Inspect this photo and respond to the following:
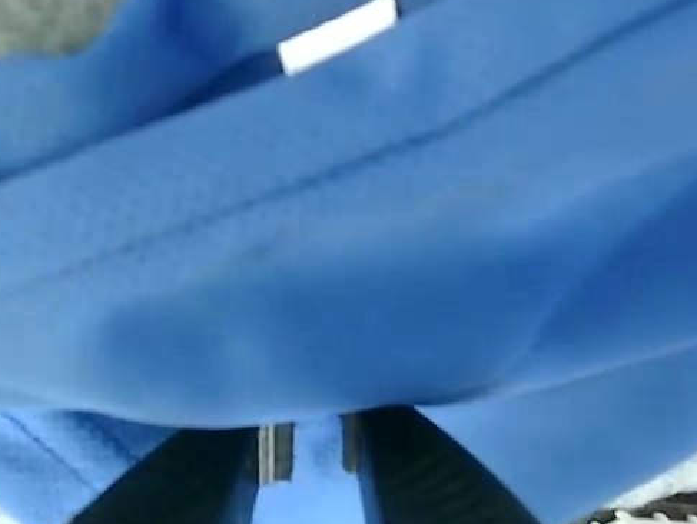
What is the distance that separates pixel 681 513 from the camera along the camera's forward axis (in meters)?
0.20

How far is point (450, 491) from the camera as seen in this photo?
9.6 cm

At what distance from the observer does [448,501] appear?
0.307ft

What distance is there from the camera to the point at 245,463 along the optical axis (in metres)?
0.11

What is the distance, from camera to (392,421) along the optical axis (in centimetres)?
11.6

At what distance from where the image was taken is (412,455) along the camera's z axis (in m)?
0.10

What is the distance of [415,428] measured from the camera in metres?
0.11
